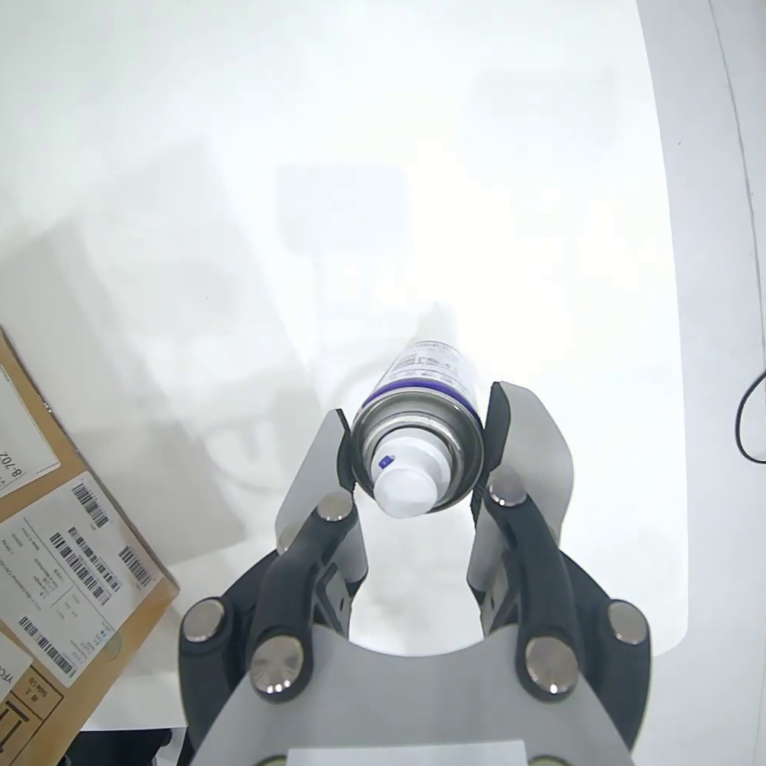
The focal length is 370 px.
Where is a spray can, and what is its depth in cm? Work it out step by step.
Location: (417, 431)
Edge pixels: (351, 440), (479, 418)
Span in pixels = √((479 - 351)² + (440 - 418)²) = 130 px
Real span ≈ 3.6 cm
Distance = focal length · real span / span in pixels = 370 · 3.6 / 130 = 10.2 cm
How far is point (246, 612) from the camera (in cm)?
7.4
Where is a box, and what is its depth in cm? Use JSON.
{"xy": [62, 590], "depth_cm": 20.6}
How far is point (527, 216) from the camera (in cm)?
18.5
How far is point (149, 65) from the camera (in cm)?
16.1
